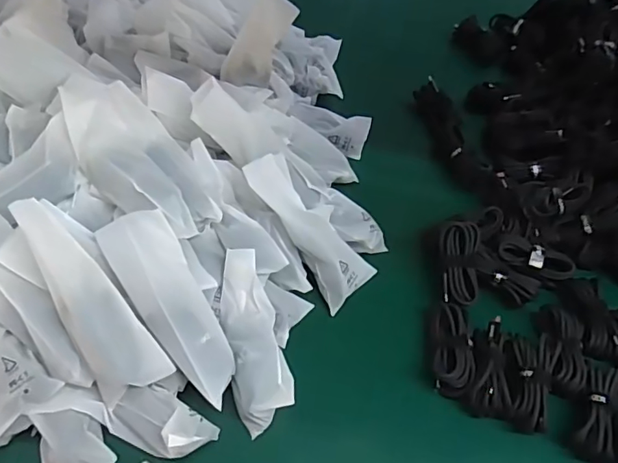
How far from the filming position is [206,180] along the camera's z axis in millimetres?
430

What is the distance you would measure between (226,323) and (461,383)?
0.632 feet

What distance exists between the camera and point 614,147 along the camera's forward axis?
1.738ft

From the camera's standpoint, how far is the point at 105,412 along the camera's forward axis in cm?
37.3

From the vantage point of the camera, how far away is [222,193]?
0.454 m

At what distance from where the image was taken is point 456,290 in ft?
1.486

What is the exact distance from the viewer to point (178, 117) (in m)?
0.455

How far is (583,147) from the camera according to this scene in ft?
1.808

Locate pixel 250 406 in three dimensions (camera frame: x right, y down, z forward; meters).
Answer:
(-0.043, 0.129, 0.377)

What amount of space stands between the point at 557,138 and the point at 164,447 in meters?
0.516

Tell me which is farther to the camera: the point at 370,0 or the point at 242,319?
the point at 370,0

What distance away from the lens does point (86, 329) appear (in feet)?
1.181

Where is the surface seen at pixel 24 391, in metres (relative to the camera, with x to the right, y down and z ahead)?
(-0.193, 0.109, 0.348)

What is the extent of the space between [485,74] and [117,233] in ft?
1.770

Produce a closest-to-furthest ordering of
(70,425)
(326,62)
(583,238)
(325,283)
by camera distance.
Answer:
(70,425) < (325,283) < (583,238) < (326,62)

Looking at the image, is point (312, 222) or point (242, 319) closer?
point (242, 319)

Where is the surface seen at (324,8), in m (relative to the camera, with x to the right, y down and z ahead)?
(0.024, -0.351, 0.806)

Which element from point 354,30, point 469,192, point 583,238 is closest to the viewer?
point 583,238

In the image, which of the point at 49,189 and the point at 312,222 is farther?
the point at 312,222

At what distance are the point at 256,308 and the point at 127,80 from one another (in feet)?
0.886

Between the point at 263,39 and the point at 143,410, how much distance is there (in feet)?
1.140

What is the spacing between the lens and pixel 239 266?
41.5cm

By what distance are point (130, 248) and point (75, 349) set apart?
80mm
